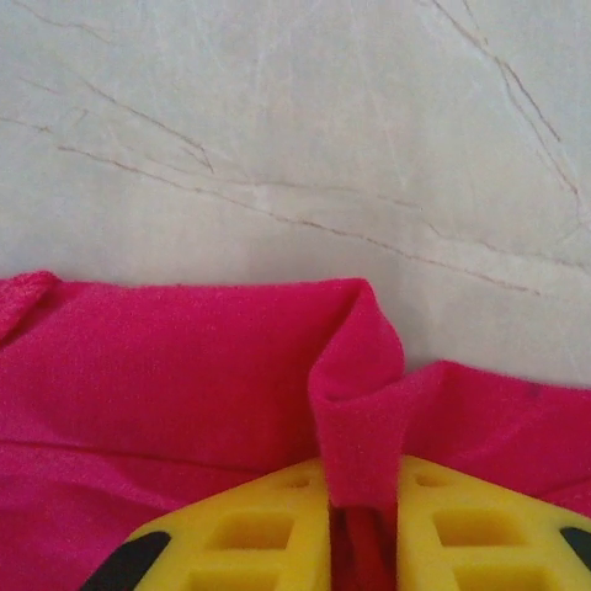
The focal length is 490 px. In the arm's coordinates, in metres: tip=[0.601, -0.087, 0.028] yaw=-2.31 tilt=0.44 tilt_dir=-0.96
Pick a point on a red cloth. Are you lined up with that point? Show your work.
Red cloth: pixel (132, 403)
Spot straight below the gripper: (362, 480)
Offset right in the picture: about -0.042 m
Offset up in the picture: about 0.016 m
Picture right, in the arm's axes = (cos(yaw), sin(yaw)) = (cos(-2.31), sin(-2.31)) = (-0.674, -0.739)
Picture up, in the arm's axes = (-sin(yaw), cos(yaw)) = (0.739, -0.674)
Move = offset right * picture right + offset up * picture up = -0.042 * (-0.674, -0.739) + 0.016 * (0.739, -0.674) = (0.040, 0.020) m
Target = tip + move = (0.601, -0.087) + (0.040, 0.020) = (0.641, -0.067) m
Distance to move = sqrt(0.040^2 + 0.020^2) = 0.045 m
Lined up (within 0.02 m)? 0.045 >= 0.02, so no
